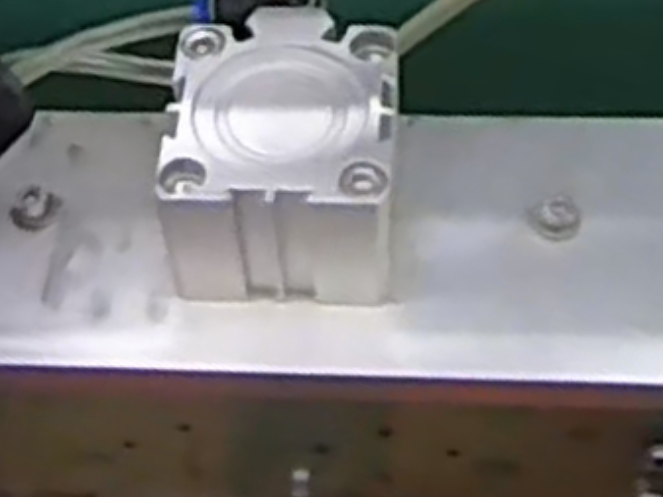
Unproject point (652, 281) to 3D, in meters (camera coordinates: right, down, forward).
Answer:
(0.076, 0.008, 0.340)

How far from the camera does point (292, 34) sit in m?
0.335

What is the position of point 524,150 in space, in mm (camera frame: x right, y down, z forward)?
(49, -25, 361)

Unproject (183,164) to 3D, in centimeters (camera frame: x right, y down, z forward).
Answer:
(-3.3, -1.9, 31.4)

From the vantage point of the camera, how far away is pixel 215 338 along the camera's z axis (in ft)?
1.101

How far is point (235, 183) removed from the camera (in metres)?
0.311

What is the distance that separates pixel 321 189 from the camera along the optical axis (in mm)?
308

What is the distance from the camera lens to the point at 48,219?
1.175ft

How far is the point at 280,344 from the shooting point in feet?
1.096

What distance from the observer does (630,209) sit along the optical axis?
1.153ft

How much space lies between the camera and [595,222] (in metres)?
0.350

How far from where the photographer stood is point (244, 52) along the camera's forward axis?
334 millimetres
